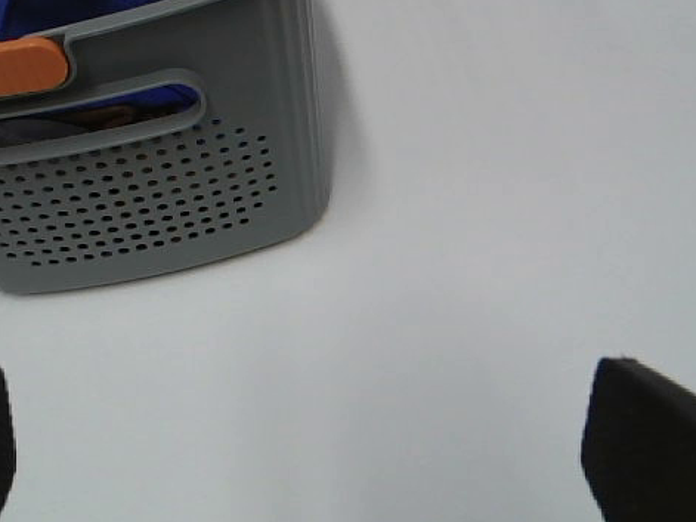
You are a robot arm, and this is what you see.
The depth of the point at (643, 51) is 55 cm.
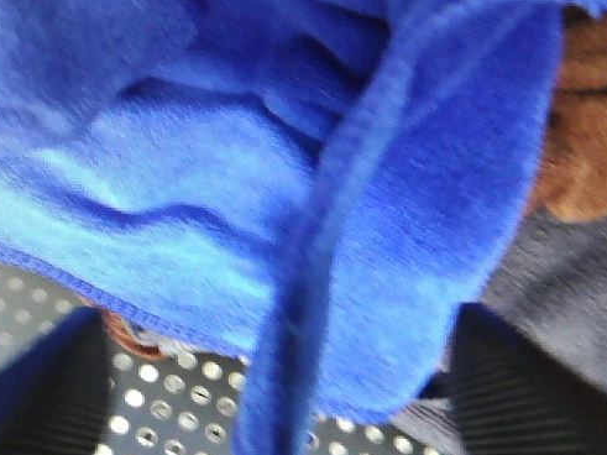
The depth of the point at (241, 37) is 15 cm.
